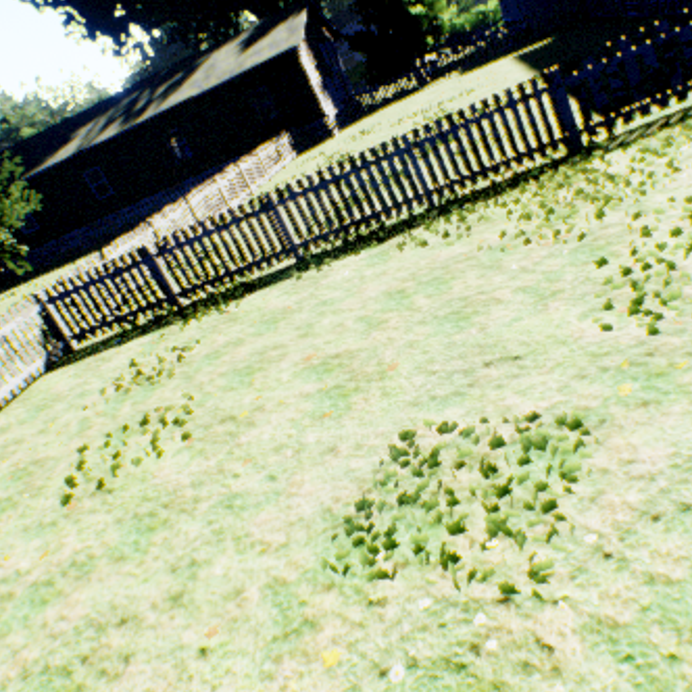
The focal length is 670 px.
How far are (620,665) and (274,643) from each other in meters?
1.85

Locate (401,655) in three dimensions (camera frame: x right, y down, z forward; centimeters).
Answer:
(27, 148, 330)

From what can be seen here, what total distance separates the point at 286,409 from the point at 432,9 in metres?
36.4

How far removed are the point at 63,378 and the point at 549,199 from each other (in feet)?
27.5

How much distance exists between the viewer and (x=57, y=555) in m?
5.88

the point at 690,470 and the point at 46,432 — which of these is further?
the point at 46,432

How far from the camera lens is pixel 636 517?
3.35 metres

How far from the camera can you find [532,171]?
33.2 feet

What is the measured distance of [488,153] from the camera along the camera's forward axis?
34.2 ft

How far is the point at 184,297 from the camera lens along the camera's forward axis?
490 inches

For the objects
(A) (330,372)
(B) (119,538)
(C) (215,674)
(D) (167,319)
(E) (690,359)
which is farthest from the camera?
(D) (167,319)

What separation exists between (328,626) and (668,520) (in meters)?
1.84

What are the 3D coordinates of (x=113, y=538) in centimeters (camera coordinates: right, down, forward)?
(-189, 156, 568)

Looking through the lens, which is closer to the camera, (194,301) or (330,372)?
(330,372)

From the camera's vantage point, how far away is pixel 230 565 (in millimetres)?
4595

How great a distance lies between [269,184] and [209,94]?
383 inches

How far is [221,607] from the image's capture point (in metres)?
4.25

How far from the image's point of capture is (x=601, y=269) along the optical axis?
6012mm

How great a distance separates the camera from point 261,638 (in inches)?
152

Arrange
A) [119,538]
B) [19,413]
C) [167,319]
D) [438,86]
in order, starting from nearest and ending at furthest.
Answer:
[119,538] → [19,413] → [167,319] → [438,86]

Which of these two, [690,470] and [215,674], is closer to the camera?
[690,470]

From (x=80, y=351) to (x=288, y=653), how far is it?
34.7 ft

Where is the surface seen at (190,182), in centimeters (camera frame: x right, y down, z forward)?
(-796, -855, 3441)
